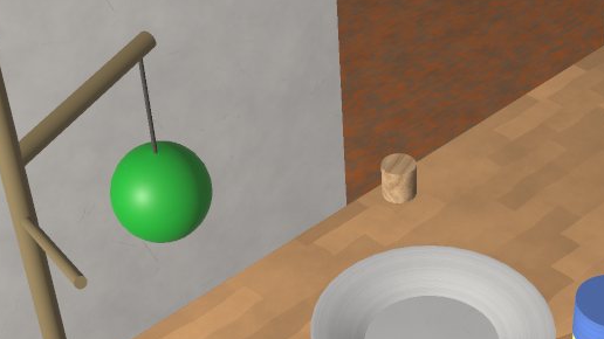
Checking pixel column 508, row 239 against the ball @ column 160, row 192, the one with less depth is the ball @ column 160, row 192.
Looking at pixel column 352, row 124 and the plate @ column 433, row 332, the one further back is pixel column 352, row 124.
The range from the camera to the cylinder @ column 398, row 178 is 87.9 cm.
The camera is separated from pixel column 288, row 123 by 137.4 cm.
